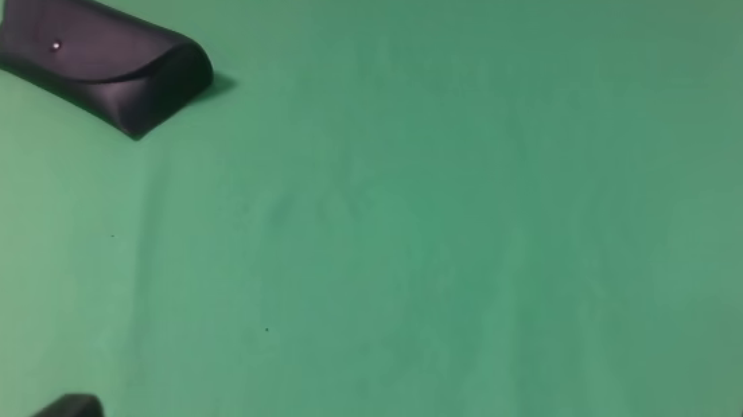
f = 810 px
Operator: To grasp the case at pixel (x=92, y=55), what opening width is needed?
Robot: Something like 6.9 centimetres.
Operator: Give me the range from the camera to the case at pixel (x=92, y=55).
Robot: 53.5 centimetres or so.
